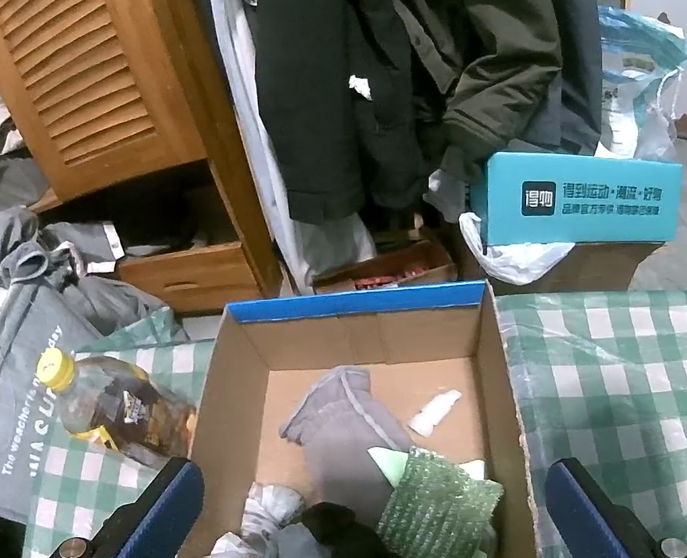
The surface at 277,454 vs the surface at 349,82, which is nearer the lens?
surface at 277,454
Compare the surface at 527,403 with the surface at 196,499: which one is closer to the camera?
surface at 196,499
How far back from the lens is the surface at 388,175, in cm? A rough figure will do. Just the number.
60
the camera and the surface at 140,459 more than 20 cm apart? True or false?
True
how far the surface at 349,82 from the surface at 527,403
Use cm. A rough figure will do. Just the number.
46
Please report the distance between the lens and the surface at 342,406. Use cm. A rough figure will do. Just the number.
33
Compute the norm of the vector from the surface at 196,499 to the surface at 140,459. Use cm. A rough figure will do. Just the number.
27
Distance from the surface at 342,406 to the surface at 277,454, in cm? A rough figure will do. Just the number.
9
